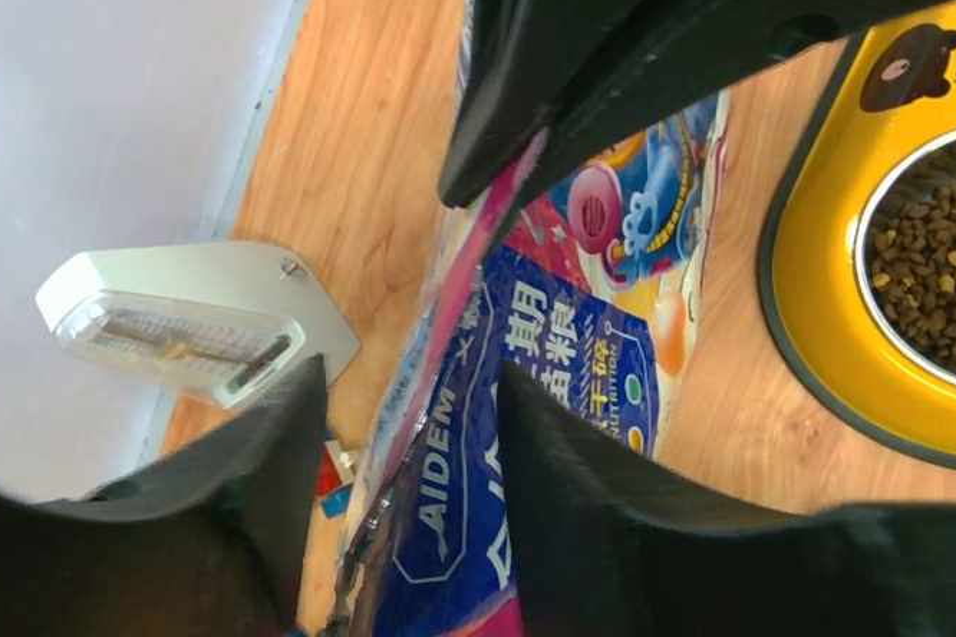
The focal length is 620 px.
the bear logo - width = 3.8 centimetres
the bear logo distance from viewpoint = 32.5 centimetres
